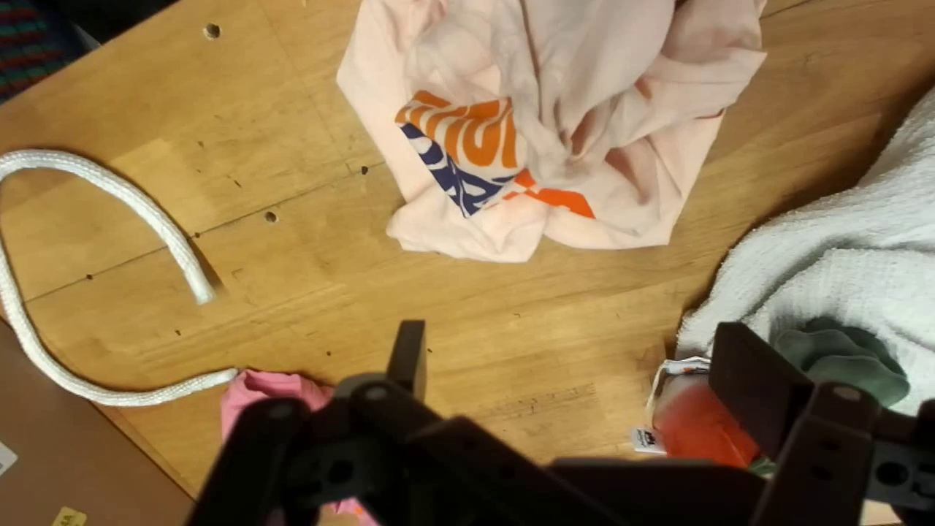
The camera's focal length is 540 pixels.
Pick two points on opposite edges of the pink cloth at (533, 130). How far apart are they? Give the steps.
Real size ≈ 21.3 cm
Edge pixels: (367, 130), (716, 130)
Size in the image = 716 - 367 = 349 px
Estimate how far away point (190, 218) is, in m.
0.42
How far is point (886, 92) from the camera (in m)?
0.30
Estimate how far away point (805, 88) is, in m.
0.31
